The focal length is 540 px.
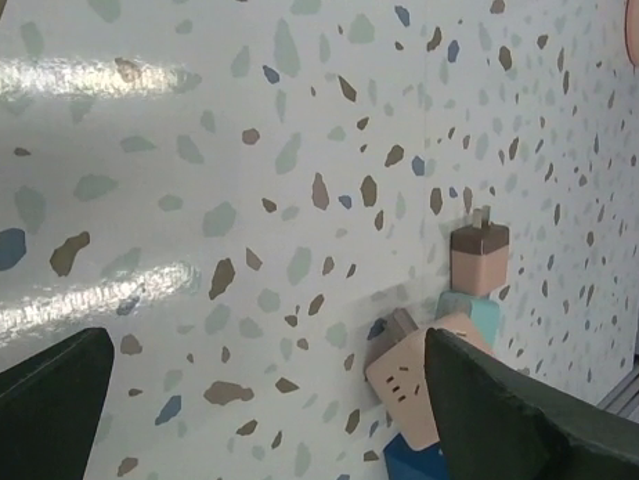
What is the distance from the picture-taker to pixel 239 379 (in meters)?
0.272

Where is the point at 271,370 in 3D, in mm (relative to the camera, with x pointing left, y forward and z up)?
(26, 286, -69)

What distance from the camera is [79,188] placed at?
0.202 meters

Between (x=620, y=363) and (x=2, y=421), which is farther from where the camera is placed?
(x=620, y=363)

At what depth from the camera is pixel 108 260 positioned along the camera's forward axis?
8.43 inches

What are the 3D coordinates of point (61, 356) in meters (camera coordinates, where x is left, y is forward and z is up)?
(0.056, 0.113, -0.025)

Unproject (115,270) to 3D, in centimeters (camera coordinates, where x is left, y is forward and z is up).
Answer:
(8.4, 21.7, -1.2)

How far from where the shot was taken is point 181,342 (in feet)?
0.800

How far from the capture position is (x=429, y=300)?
1.260 ft

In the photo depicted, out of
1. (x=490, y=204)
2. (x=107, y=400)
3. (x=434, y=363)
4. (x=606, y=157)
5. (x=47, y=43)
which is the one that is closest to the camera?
(x=434, y=363)

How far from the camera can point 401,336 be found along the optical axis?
33.4 centimetres

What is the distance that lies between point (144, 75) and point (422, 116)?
0.191 metres

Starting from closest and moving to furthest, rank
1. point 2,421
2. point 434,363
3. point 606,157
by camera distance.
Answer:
point 2,421 < point 434,363 < point 606,157

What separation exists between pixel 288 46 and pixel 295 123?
37 millimetres

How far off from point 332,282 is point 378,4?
0.158m

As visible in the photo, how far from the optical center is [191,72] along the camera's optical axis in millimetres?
229

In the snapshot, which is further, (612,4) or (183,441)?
(612,4)

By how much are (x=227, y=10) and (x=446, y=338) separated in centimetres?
17.8

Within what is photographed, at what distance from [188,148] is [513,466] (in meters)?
0.185

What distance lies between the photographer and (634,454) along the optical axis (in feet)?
0.216

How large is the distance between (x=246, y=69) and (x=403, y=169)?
13.1 cm

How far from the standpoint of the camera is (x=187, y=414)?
251 millimetres

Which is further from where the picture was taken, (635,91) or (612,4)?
(635,91)
